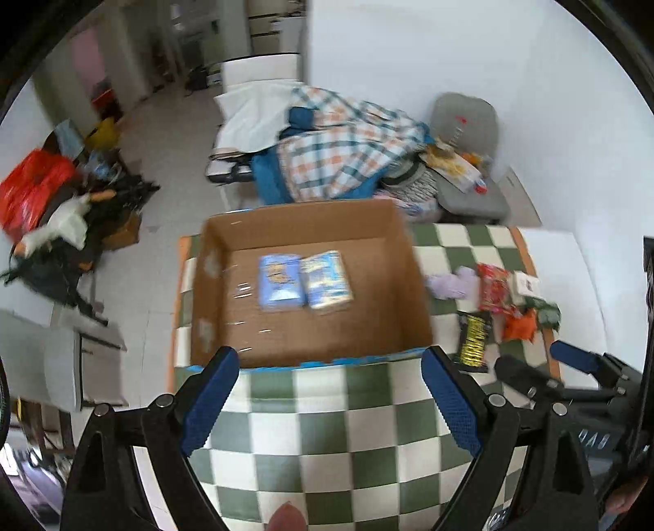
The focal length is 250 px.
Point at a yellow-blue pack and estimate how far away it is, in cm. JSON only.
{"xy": [328, 280], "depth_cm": 40.6}
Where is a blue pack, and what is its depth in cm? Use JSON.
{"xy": [279, 284], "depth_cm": 41.9}
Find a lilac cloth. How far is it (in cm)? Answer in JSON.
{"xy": [454, 283], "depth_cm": 42.2}
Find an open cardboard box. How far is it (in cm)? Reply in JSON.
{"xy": [408, 261], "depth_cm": 37.9}
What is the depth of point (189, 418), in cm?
6.4
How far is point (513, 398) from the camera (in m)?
0.365
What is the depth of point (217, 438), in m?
0.337
